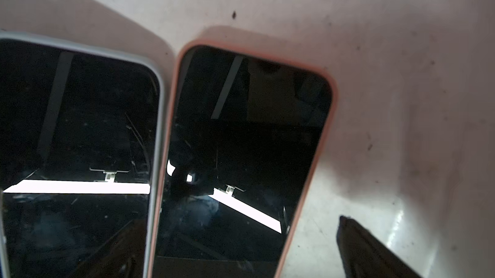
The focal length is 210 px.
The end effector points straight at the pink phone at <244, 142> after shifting 0.1 inches to the right and 1.1 inches up.
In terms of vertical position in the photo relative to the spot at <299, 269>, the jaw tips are further up.
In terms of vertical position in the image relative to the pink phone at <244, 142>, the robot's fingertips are further down.
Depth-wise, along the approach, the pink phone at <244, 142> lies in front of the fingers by 1.3 inches.
